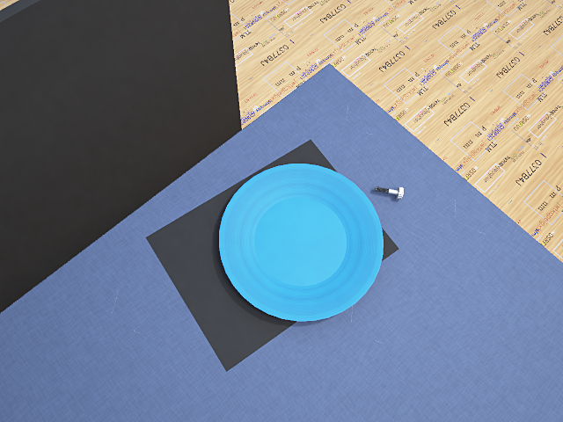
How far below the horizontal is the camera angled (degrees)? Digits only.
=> 69
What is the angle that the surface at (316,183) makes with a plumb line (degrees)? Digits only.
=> 71
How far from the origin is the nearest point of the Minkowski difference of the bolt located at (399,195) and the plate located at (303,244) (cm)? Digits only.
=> 2.5
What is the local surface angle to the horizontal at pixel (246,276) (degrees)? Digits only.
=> 19
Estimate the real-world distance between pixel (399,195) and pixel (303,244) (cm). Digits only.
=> 16.9
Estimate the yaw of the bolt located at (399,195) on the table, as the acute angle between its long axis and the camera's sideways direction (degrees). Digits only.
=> 11
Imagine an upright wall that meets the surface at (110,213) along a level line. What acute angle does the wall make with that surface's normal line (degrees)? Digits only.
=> 90
